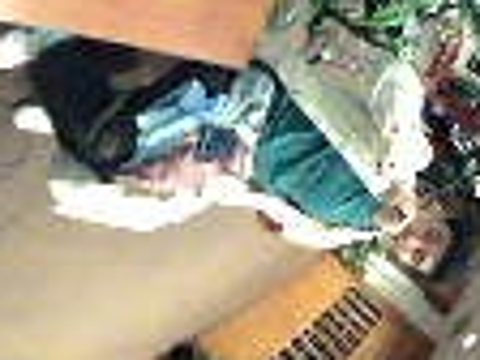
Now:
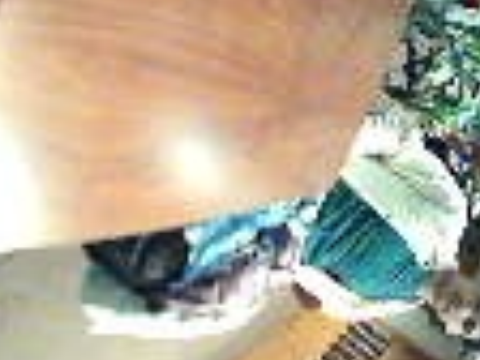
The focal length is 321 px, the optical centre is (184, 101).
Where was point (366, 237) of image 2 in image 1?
[321, 163]
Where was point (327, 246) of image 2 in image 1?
[283, 168]
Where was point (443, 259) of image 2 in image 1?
[392, 183]
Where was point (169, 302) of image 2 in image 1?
[117, 176]
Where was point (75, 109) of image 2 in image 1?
out of view
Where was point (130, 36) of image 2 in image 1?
out of view
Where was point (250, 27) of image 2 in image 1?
out of view
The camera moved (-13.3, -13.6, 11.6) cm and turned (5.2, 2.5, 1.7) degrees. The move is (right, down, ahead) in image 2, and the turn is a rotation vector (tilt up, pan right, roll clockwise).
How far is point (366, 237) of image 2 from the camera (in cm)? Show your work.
Same point in image 1: (321, 163)
Lens distortion: too large to triangulate
Estimated depth ≈ 72.3 cm
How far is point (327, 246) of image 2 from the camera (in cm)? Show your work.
Same point in image 1: (283, 168)
Lens distortion: too large to triangulate
Estimated depth ≈ 76.9 cm
